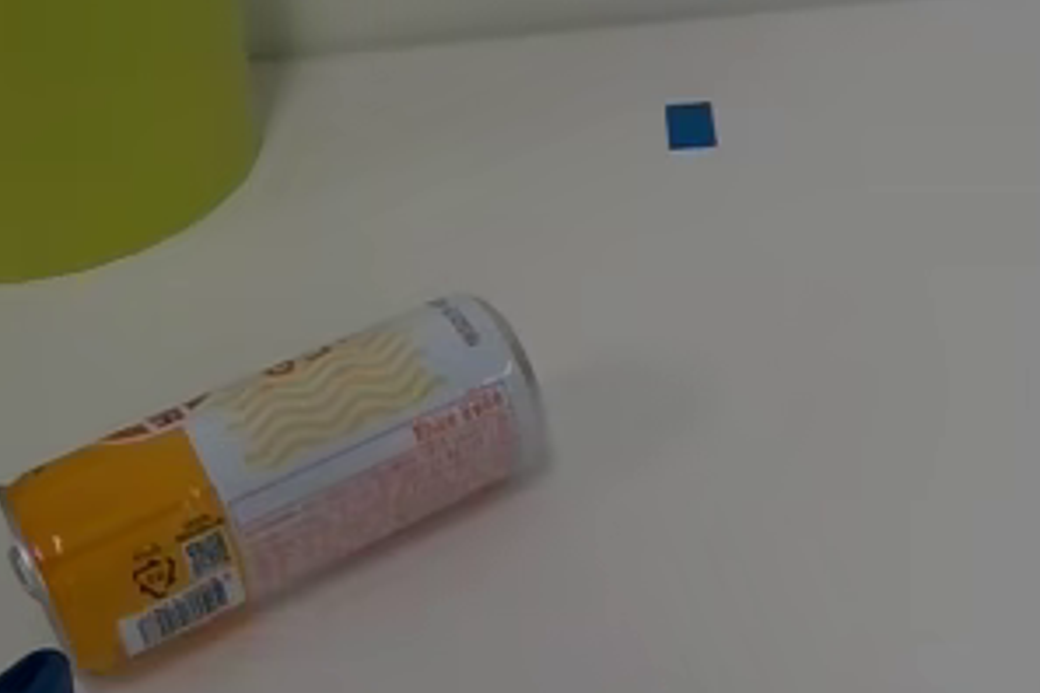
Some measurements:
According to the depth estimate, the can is 334 mm from the camera.
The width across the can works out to 52 mm.
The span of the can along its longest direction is 131 mm.
